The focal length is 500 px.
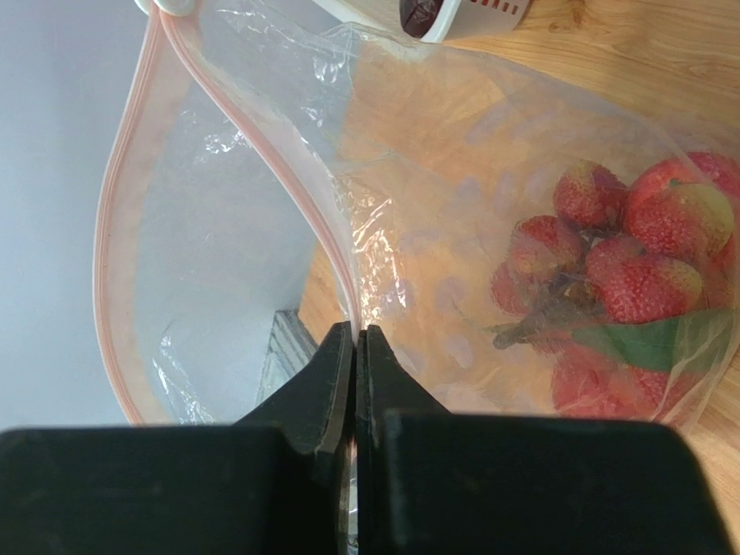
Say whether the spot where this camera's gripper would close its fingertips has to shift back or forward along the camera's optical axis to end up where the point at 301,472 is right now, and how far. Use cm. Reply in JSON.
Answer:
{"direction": "back", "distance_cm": 10.6}

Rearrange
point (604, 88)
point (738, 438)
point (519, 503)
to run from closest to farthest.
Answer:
point (519, 503)
point (738, 438)
point (604, 88)

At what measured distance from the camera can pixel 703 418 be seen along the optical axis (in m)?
0.303

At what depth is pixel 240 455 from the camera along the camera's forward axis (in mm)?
32

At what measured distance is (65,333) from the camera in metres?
0.647

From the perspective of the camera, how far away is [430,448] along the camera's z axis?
0.108 ft

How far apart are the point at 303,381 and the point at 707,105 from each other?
31.3 centimetres

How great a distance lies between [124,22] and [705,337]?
22.88 inches

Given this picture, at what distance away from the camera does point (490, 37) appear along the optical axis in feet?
1.398

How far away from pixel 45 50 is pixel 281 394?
56.6 cm

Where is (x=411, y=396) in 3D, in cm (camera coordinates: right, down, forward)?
(0.7, 2.1, 8.9)

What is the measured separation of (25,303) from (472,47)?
0.594 meters

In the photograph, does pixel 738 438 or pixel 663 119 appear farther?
pixel 663 119

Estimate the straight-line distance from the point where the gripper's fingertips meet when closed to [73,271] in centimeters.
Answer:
59.2

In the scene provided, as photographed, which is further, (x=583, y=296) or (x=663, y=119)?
(x=663, y=119)

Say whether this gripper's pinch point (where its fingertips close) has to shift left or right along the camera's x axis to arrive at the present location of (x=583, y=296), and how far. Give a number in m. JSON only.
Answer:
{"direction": "right", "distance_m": 0.117}

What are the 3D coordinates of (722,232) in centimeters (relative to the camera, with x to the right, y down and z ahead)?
(17.7, -2.3, 25.3)

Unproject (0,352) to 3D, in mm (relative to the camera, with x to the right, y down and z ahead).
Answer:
(-474, 96, 615)

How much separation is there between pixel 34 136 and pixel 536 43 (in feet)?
1.674

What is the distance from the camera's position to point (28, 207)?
55.0 cm

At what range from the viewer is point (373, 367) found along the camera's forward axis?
105 mm

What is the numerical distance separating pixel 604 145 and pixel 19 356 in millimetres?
708

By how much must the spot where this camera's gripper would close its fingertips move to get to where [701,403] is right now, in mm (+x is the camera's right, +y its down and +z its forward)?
(200, 57, 146)

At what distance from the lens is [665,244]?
9.81 inches

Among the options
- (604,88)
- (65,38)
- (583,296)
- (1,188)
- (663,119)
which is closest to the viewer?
(583,296)

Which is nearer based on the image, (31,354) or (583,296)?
(583,296)

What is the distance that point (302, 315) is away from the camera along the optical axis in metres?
0.759
